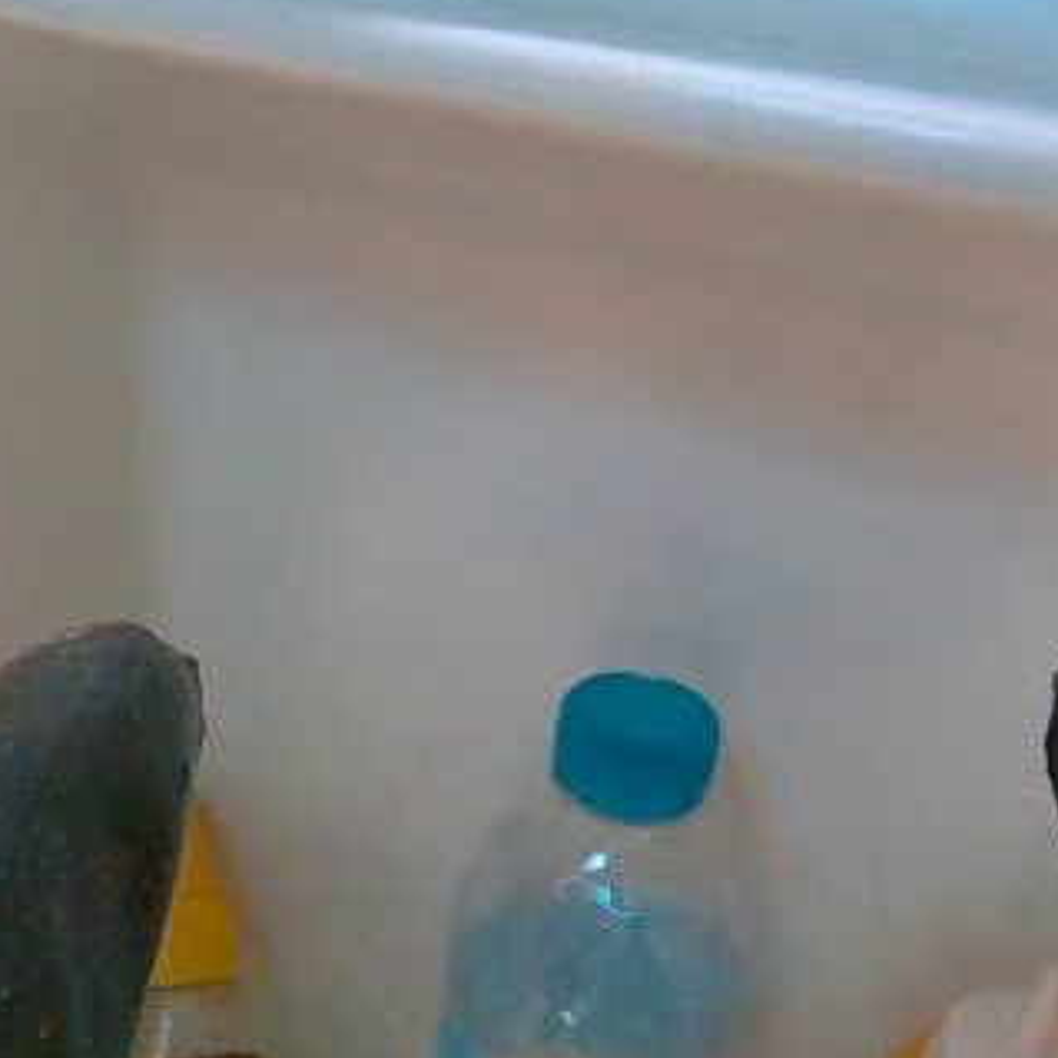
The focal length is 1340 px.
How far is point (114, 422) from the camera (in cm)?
28.0
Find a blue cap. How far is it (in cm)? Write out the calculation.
Pixel: (635, 747)
Edges: (555, 747), (718, 747)
Span in the image = 718 − 555 = 163 px
Actual span ≈ 2.9 cm
Distance from the camera = focal length × actual span ÷ span in the image = 1340 × 2.9 ÷ 163 = 23.8 cm
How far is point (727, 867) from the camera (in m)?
0.27
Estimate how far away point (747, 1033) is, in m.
0.29
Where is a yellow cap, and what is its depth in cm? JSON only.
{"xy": [200, 953], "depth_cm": 31.8}
